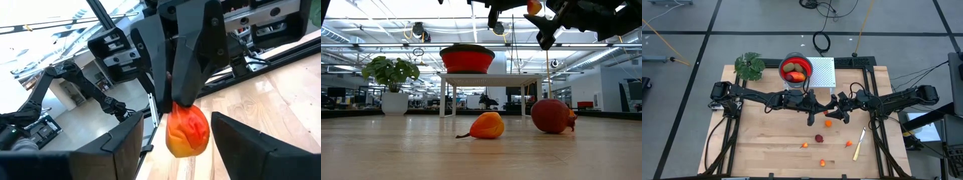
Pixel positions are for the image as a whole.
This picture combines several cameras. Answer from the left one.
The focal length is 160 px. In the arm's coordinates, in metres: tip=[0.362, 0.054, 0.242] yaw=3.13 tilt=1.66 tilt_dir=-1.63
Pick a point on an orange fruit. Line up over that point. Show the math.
Orange fruit: at (187, 128)
Spot straight below the gripper: (176, 118)
Offset right in the image ~ 0.006 m
Offset up in the image ~ -0.025 m
Image right, in the arm's axes = (cos(yaw), sin(yaw)) = (cos(3.13), sin(3.13)) = (-1.000, 0.012)
Image up, in the arm's axes = (-sin(yaw), cos(yaw)) = (-0.012, -1.000)
Move = offset right * image right + offset up * image up = 0.006 * (-1.000, 0.012) + (-0.025) * (-0.012, -1.000) = (-0.006, 0.025) m
Goal = tip + move = (0.362, 0.054) + (-0.006, 0.025) = (0.356, 0.079) m
Length of the move = sqrt((-0.006)**2 + 0.025**2) = 0.026 m
Lined up before moving (within 0.02 m)? 0.026 >= 0.02, so no
